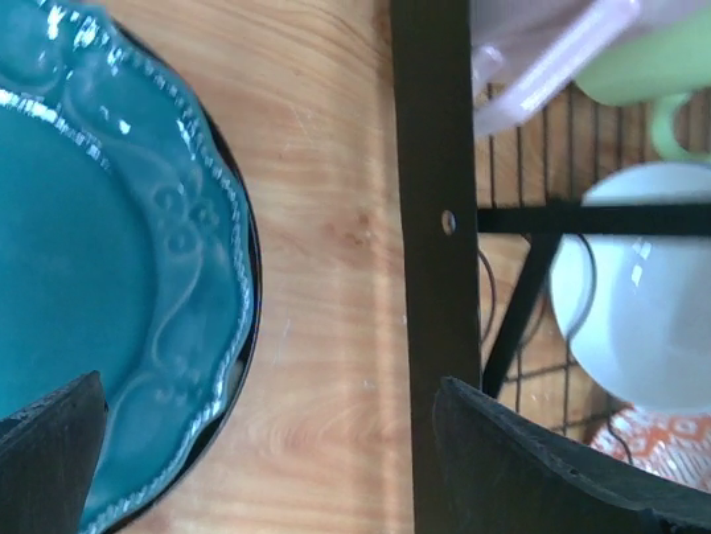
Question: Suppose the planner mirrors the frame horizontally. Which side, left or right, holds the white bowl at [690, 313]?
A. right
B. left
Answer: B

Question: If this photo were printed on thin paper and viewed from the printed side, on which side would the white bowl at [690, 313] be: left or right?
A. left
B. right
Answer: B

